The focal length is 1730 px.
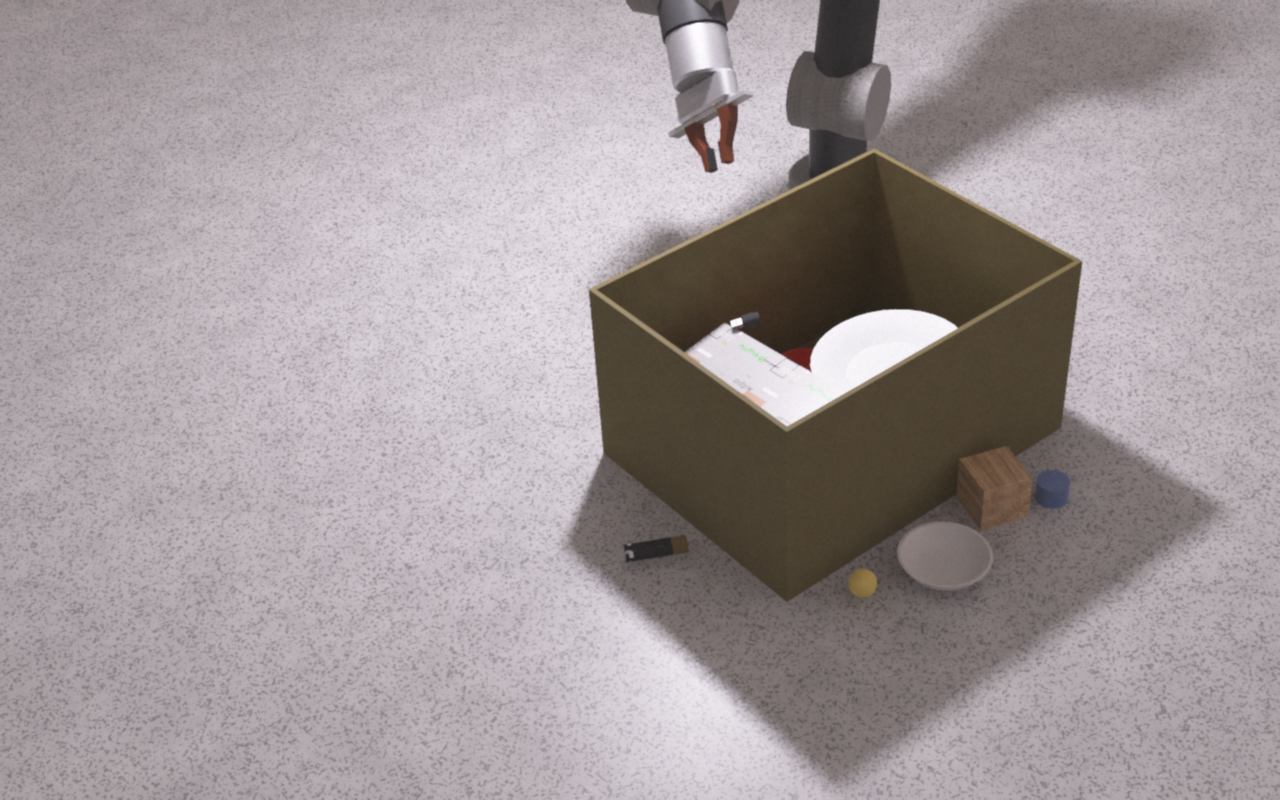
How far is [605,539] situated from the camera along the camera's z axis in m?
1.792

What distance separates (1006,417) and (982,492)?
0.105 meters

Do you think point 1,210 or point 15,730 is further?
point 1,210

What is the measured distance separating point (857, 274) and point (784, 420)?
0.362m

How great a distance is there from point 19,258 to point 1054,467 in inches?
52.92

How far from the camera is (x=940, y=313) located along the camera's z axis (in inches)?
77.29

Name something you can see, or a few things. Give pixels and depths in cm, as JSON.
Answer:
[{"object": "plug", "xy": [746, 321], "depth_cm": 183.2}, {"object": "cube", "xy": [994, 488], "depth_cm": 174.0}]

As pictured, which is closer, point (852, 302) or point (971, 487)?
point (971, 487)

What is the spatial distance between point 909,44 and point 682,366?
3.603 feet

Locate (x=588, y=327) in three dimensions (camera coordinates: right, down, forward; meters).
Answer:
(-0.062, -0.087, 2.078)

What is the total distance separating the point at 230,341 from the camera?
6.875 feet

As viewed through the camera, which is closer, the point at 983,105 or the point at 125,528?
the point at 125,528

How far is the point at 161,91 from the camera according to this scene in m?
2.596

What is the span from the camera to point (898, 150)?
2.352 metres

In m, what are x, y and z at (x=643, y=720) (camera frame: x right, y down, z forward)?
(0.003, 0.296, 1.601)

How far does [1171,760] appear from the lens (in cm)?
153.3

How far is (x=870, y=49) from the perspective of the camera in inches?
84.04

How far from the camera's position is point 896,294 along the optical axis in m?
2.014
